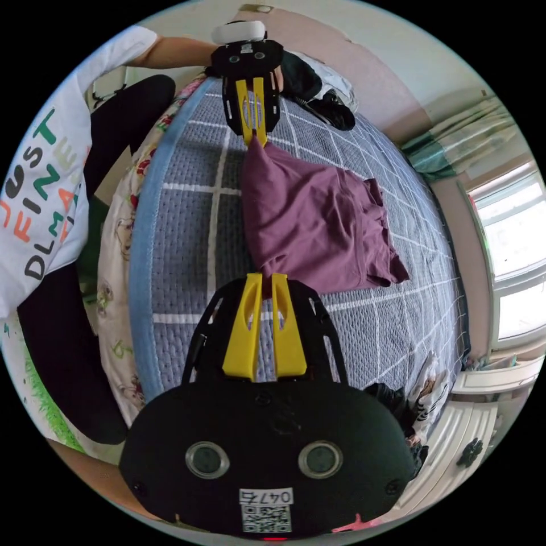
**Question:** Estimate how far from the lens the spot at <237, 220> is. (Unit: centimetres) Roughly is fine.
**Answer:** About 24 cm

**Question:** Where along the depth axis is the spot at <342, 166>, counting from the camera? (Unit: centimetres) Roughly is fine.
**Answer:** About 40 cm

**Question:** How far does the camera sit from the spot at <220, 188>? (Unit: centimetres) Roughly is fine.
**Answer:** About 23 cm

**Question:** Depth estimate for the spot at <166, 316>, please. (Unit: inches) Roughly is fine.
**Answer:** About 7 in

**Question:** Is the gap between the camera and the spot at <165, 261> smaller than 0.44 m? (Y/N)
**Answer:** Y

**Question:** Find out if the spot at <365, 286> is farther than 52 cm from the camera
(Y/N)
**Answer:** N

